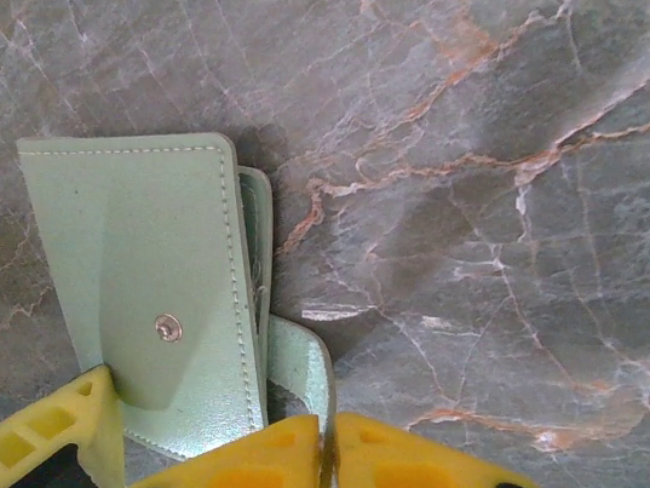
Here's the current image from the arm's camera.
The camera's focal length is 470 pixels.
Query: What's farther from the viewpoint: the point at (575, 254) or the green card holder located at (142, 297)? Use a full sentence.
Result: Of the point at (575, 254) and the green card holder located at (142, 297), the one with the larger depth is the green card holder located at (142, 297).
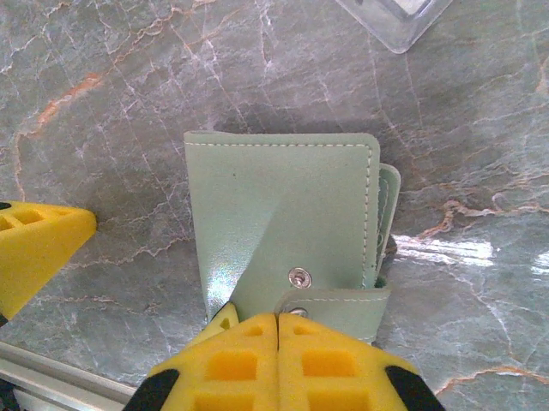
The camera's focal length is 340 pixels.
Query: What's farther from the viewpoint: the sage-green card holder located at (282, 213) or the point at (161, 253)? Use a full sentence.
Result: Of the sage-green card holder located at (282, 213) and the point at (161, 253), the one with the larger depth is the point at (161, 253).
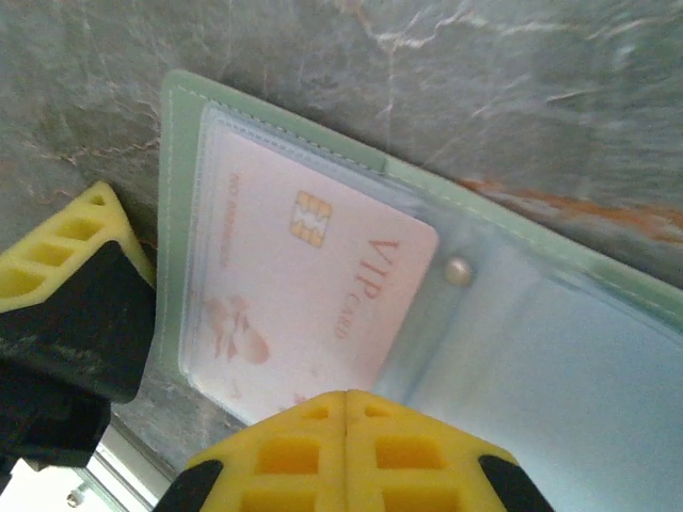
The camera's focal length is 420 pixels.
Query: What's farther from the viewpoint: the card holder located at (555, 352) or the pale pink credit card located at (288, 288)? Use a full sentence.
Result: Of the card holder located at (555, 352) and the pale pink credit card located at (288, 288), the one with the larger depth is the pale pink credit card.
